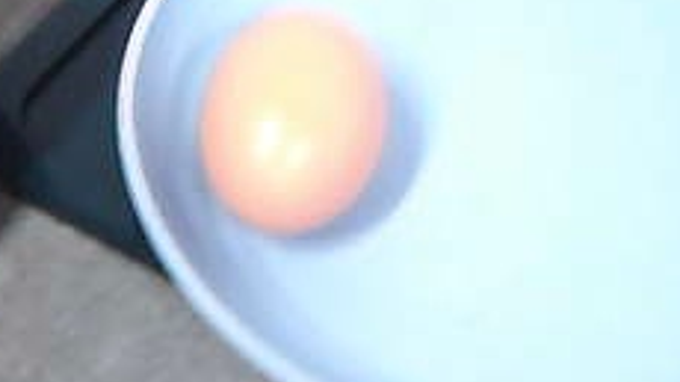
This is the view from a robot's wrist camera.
narrower than 2.5 centimetres, the egg located at [297, 105]? Write 1 for yes and 0 for no. 0
In the actual world, the egg located at [297, 105] is how far from the plate located at [672, 217]? Round it. Write numbers in words. Ten centimetres.
